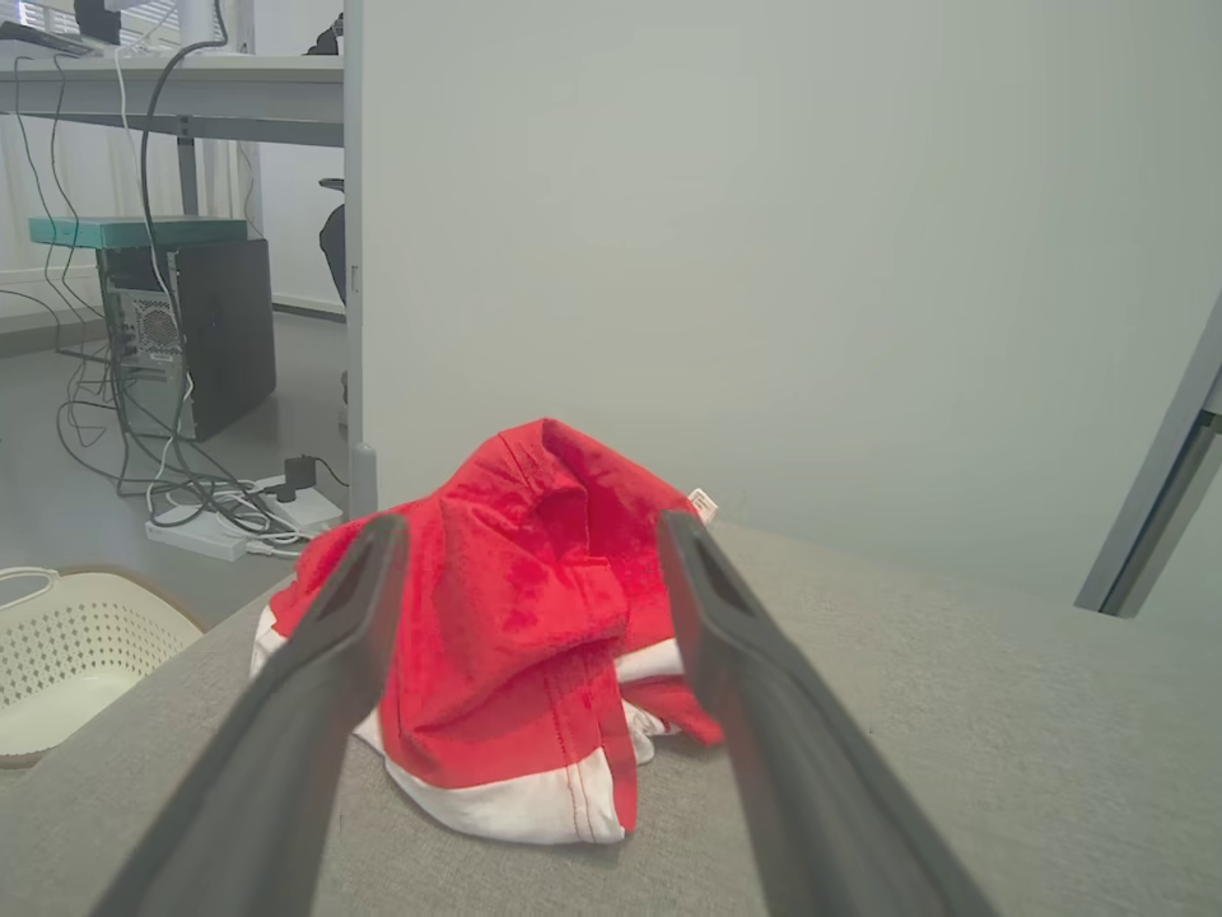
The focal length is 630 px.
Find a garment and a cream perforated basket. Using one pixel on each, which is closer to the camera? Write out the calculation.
Garment: pixel (535, 685), depth ≈ 26.1 cm
Cream perforated basket: pixel (14, 670), depth ≈ 71.2 cm
Comparison: 26.1 < 71.2
Answer: garment
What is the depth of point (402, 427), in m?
0.94
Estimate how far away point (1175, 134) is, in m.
0.54
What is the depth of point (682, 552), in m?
0.09
